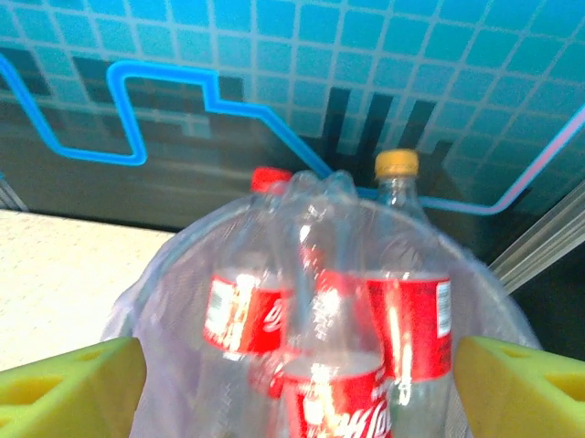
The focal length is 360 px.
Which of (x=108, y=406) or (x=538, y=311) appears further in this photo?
(x=538, y=311)

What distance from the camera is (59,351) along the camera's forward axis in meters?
0.465

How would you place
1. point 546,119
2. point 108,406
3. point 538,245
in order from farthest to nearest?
point 538,245 → point 546,119 → point 108,406

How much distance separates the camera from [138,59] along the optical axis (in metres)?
0.350

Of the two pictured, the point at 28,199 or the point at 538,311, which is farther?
the point at 28,199

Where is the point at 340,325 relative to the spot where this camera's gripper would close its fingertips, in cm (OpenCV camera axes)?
(2.6, 2.7, 12.1)

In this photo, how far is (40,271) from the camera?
52.6cm

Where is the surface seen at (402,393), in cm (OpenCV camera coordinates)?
(6.8, 10.8, 22.4)

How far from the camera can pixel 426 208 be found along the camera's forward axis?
0.482 metres

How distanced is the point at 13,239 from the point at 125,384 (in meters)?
0.614

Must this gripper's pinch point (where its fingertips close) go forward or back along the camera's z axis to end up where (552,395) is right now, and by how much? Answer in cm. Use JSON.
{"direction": "back", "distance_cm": 3.1}

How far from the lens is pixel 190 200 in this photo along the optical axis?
520mm

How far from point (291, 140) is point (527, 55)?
0.236 meters

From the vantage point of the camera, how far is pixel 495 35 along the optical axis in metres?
0.293

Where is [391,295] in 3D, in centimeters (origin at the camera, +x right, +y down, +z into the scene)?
(6.2, 4.6, 22.8)

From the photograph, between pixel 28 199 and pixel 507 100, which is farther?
pixel 28 199

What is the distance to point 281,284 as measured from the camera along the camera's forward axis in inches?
9.81

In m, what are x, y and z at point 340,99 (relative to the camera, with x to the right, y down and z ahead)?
(0.047, -0.125, 0.362)

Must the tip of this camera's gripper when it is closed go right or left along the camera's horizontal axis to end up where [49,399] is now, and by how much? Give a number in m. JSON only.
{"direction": "left", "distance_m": 0.044}

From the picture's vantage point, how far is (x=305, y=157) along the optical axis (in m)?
0.431

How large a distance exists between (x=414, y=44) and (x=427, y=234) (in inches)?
6.60

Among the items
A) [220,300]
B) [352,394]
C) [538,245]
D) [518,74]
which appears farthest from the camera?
[538,245]

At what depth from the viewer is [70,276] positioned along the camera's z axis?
525 millimetres

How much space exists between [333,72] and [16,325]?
20.44 inches

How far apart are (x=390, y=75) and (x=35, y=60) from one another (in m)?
0.359

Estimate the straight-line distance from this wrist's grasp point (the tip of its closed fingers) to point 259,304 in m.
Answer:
0.154

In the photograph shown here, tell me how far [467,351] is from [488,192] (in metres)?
0.412
